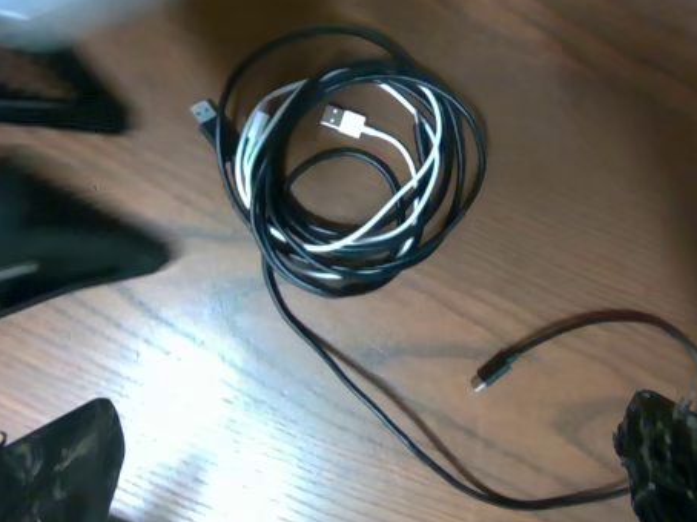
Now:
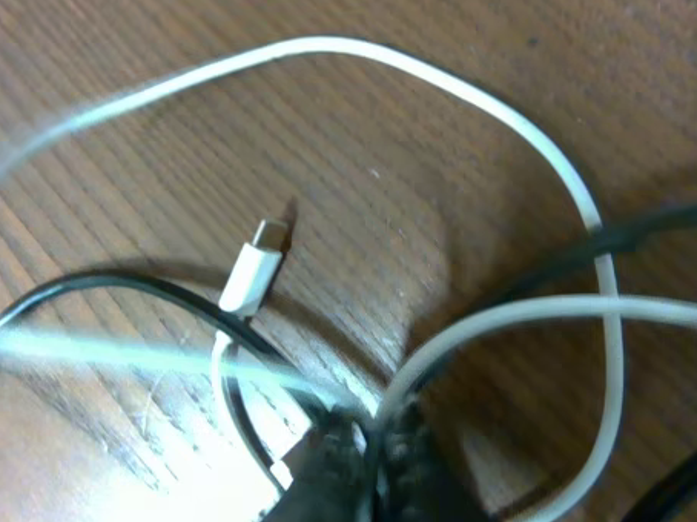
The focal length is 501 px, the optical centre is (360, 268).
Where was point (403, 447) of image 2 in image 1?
on the gripper
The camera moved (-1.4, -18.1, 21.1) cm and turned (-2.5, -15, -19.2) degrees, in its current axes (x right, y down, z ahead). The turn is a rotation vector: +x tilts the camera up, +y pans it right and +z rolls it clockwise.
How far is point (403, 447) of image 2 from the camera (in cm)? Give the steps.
Match in image 1: it moves with the camera, so can't triangulate
Depth ~ 7.8 cm
